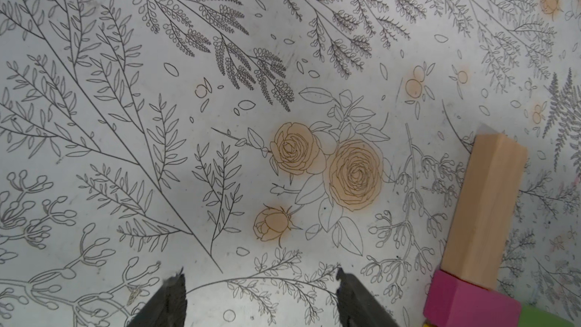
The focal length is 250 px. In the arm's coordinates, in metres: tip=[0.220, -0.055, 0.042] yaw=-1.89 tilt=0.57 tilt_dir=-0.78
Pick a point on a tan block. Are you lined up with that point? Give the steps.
Tan block: pixel (487, 208)
Going straight down, the gripper lands at: (238, 252)
Gap right in the image ≈ 0.151 m
Gap up in the image ≈ 0.014 m
Image right, in the arm's axes = (cos(yaw), sin(yaw)) = (cos(-1.89), sin(-1.89)) = (-0.314, -0.949)
Image up, in the arm's axes = (-sin(yaw), cos(yaw)) = (0.949, -0.314)
Move = gap right × image right + gap up × image up = 0.151 × (-0.314, -0.949) + 0.014 × (0.949, -0.314) = (-0.034, -0.148) m
Target = tip + move = (0.220, -0.055) + (-0.034, -0.148) = (0.186, -0.203) m
Length of the move = √((-0.034)² + (-0.148)²) = 0.152 m
Lined up (within 0.02 m)? 0.152 ≥ 0.02, so no
